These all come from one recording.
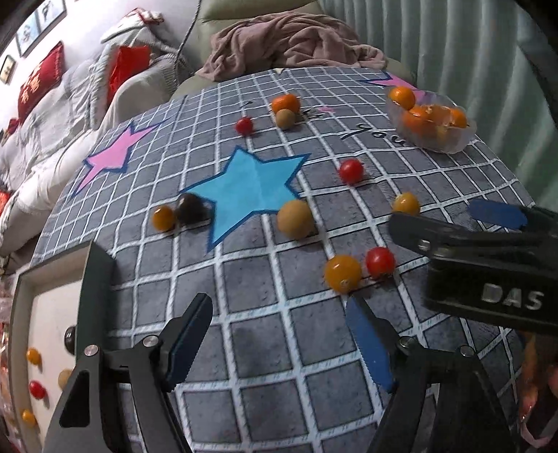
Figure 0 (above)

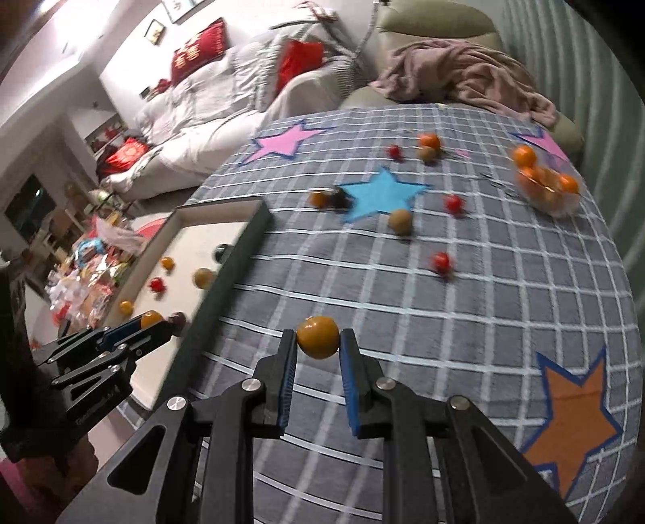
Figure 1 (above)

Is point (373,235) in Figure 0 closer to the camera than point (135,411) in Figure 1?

yes

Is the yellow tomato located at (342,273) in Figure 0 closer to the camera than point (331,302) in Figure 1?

yes

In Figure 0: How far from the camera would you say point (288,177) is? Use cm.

20.3 cm

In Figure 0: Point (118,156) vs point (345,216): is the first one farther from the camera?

yes

